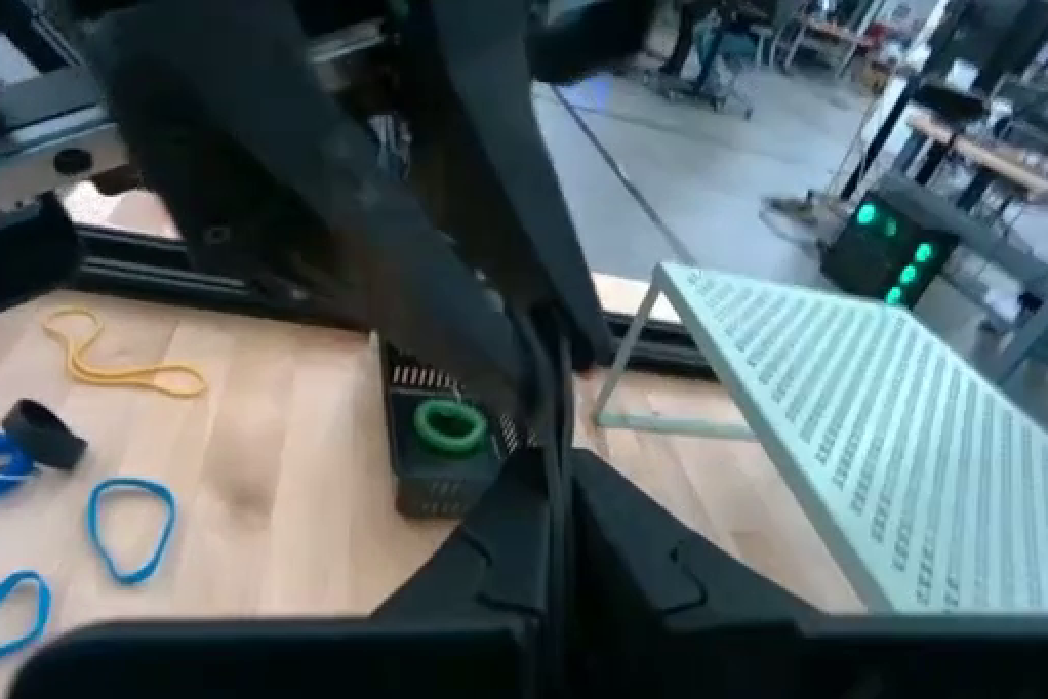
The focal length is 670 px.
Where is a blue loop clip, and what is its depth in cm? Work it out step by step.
Location: (126, 577)
Edge pixels: (86, 515), (168, 543)
Span in the image = sqrt((168 - 86)^2 + (543 - 515)^2) = 87 px
True span: about 4.9 cm
Distance from the camera = focal length * true span / span in the image = 670 * 4.9 / 87 = 37.7 cm
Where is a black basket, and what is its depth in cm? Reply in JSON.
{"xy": [446, 480], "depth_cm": 40.8}
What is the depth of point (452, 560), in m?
0.07
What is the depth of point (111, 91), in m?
0.10
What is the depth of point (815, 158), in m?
5.10
